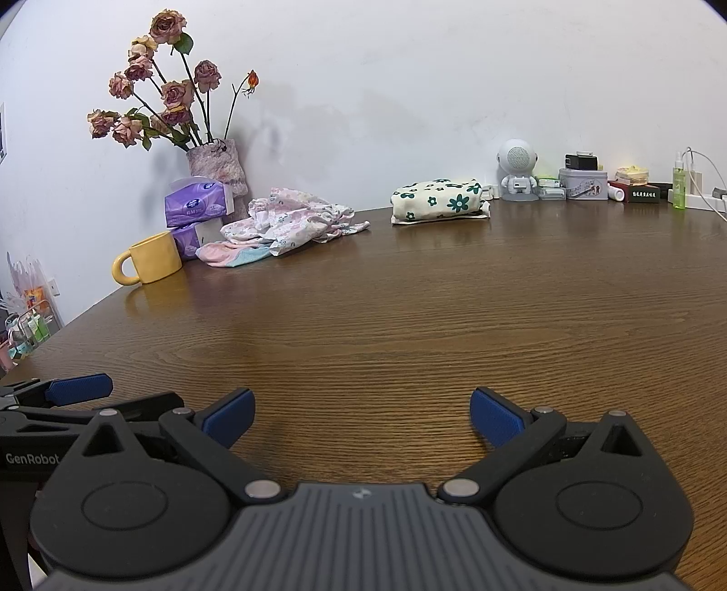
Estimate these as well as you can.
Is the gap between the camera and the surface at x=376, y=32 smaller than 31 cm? nope
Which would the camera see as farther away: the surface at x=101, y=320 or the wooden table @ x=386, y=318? the surface at x=101, y=320
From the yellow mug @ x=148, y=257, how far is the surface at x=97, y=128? 42.2 cm
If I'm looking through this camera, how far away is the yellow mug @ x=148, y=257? 53.6 cm
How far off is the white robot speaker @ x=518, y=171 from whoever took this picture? 61.6 cm
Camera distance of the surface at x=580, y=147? 60.3 cm
